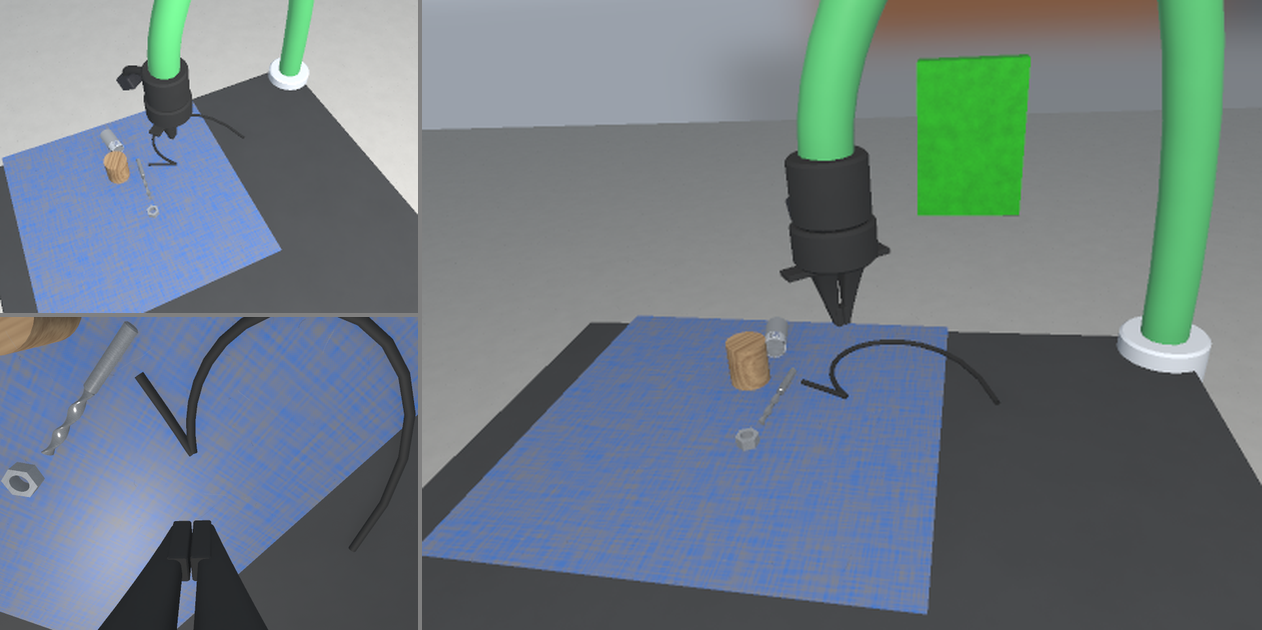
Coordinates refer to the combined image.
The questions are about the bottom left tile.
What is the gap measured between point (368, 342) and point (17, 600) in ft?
1.09

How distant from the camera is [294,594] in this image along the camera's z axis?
0.847 feet

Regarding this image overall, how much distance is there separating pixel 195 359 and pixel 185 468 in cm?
6.9

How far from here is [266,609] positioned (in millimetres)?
269

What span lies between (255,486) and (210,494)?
0.03 m

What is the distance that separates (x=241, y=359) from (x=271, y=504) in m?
0.10

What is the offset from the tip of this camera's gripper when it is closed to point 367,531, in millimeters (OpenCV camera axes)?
(123, 21, 104)

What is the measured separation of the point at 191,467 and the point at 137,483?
0.04 m

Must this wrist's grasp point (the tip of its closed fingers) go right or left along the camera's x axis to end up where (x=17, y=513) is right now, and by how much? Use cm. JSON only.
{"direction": "left", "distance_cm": 13.2}

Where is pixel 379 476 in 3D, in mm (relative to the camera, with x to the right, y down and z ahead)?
(116, 2, 197)

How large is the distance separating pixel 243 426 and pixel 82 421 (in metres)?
0.10

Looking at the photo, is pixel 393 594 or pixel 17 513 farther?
pixel 393 594

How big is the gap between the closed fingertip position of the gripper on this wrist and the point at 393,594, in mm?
244

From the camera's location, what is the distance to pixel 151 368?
0.523 ft

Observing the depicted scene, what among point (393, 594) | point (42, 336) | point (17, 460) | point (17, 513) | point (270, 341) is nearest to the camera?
point (42, 336)

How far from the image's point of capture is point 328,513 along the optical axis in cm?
21.3

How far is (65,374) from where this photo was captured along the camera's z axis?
0.526 ft

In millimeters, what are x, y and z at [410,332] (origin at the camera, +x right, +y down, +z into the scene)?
(106, -74, 152)

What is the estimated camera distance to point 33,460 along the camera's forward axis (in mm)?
187

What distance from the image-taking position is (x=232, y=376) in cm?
16.2

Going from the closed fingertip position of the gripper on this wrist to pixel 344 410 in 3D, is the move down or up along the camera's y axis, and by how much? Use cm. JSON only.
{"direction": "up", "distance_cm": 6.0}

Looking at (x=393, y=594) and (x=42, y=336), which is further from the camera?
(x=393, y=594)

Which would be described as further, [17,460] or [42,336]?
[17,460]

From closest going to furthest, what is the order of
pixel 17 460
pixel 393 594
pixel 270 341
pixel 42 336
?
pixel 42 336, pixel 270 341, pixel 17 460, pixel 393 594

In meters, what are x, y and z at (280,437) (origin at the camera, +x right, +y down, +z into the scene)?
(0.045, -0.023, 0.181)

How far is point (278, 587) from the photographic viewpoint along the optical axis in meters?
0.25

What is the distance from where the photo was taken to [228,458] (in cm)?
18.8
